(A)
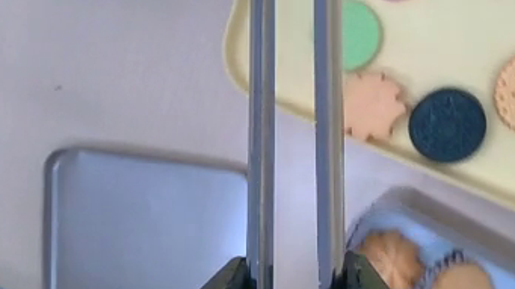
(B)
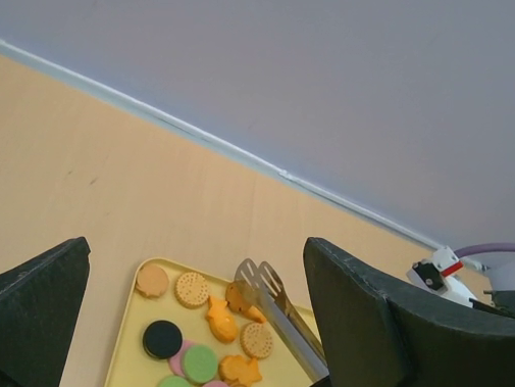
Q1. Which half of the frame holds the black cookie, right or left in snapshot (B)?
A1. left

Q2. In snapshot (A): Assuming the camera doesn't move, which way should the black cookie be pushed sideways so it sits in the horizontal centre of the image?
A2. left

